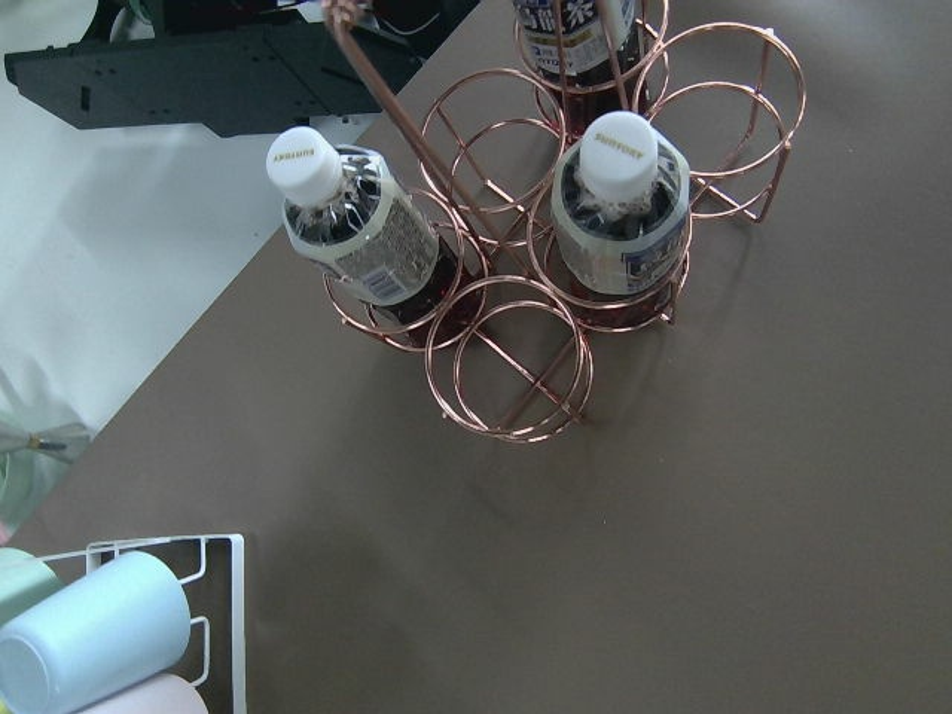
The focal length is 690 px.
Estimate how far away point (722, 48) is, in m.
0.483
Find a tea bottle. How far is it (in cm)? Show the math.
Location: (621, 207)
Opposite edges: (551, 206), (687, 206)
Size in the image = 687 − 551 = 136 px
Actual size ≈ 5.9 cm
Depth = focal length × actual size / size in the image = 690 × 5.9 / 136 = 29.9 cm
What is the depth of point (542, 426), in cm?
47.2
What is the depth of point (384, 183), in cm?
31.1
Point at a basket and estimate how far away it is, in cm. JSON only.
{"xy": [585, 359], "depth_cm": 46.9}
